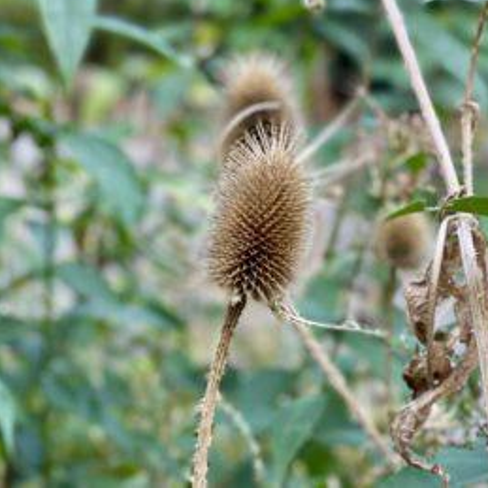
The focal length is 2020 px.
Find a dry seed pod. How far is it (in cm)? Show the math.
Position in the image: (260, 217)
Edges: (249, 294), (274, 129)
Size in pixels = sqrt((274 - 249)**2 + (294 - 129)**2) = 167 px
Physical size ~ 6.7 cm
Depth = focal length * physical size / size in pixels = 2020 * 6.7 / 167 = 81.0 cm
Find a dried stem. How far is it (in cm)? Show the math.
Position in the image: (345, 392)
Edges: (296, 323), (398, 468)
Size in pixels = sqrt((398 - 296)**2 + (468 - 323)**2) = 177 px
Physical size ~ 8.1 cm
Depth = focal length * physical size / size in pixels = 2020 * 8.1 / 177 = 92.4 cm
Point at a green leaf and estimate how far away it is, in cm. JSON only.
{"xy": [65, 0], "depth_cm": 112.0}
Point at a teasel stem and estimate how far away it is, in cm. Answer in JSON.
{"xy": [475, 49], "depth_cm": 85.5}
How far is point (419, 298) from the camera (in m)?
0.820
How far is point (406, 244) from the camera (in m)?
1.009
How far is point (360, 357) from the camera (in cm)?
122.0
